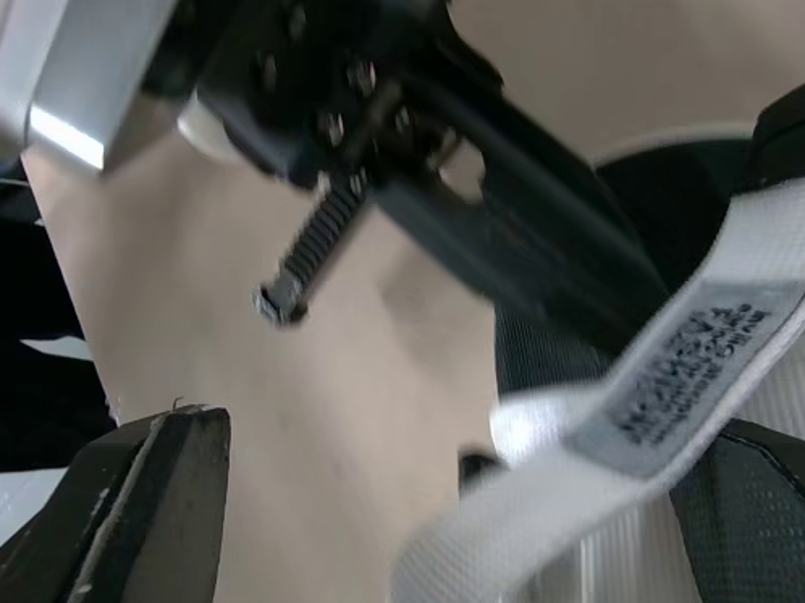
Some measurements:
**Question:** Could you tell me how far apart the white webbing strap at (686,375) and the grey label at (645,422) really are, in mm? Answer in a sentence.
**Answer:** Going straight from the white webbing strap at (686,375) to the grey label at (645,422) covers 8 mm.

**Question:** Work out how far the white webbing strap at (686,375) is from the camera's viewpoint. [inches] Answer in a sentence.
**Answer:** The white webbing strap at (686,375) sits 3.4 in from the camera.

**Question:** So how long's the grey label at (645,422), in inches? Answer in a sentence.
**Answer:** In the real world, the longest dimension of the grey label at (645,422) is about 1.3 in.

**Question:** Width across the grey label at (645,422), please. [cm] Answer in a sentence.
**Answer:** The physical width of the grey label at (645,422) comes out to 1.1 cm.

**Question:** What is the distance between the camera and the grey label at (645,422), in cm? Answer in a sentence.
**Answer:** The grey label at (645,422) lies at roughly 8.6 cm from the camera.

